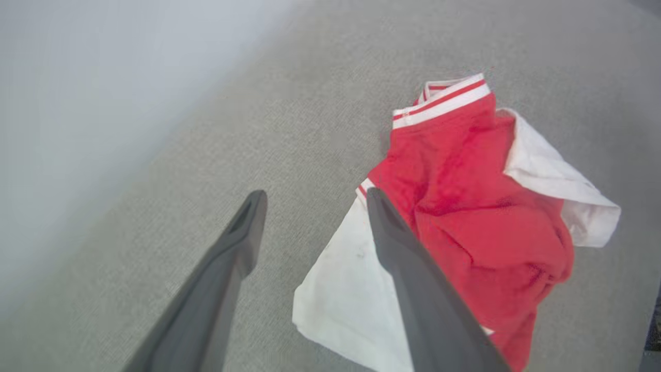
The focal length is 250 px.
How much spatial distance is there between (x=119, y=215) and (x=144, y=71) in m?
0.228

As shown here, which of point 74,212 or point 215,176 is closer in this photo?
point 215,176

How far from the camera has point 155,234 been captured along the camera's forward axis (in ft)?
0.852

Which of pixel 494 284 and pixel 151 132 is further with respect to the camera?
pixel 151 132

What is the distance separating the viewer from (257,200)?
0.097 metres

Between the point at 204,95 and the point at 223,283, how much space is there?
48.9 cm

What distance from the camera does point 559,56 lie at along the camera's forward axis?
0.329 metres

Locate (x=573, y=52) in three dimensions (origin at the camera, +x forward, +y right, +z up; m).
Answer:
(0.331, 0.339, 0.172)

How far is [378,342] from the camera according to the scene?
0.192 meters

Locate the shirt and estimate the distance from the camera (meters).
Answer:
(465,206), 0.211 meters

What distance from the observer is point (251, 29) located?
1.550 feet

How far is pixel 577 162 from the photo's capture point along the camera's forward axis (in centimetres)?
25.1

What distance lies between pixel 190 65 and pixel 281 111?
9.02 inches

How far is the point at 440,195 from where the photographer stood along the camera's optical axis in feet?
0.723

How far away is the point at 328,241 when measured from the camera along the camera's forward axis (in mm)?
231

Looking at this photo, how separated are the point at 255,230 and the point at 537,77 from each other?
39.1 cm

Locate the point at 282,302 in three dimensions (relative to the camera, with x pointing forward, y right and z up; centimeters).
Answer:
(21.2, -3.9, -10.6)
